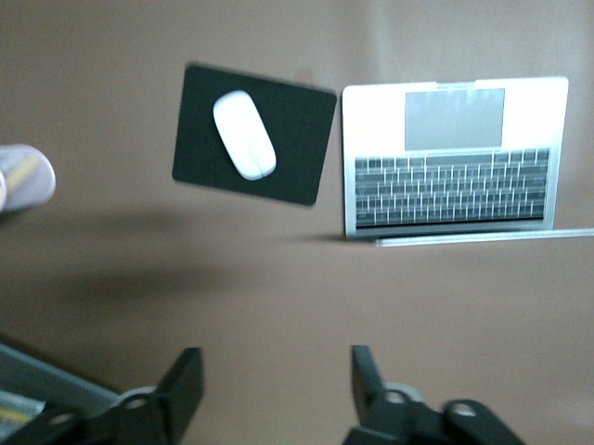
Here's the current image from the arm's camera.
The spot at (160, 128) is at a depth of 48.9 centimeters.
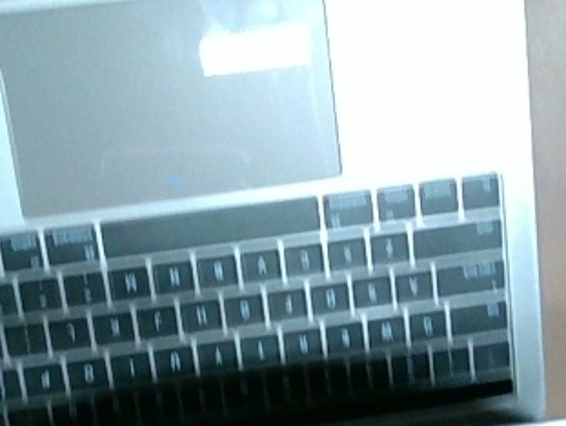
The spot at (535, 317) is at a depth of 32.1 centimeters.
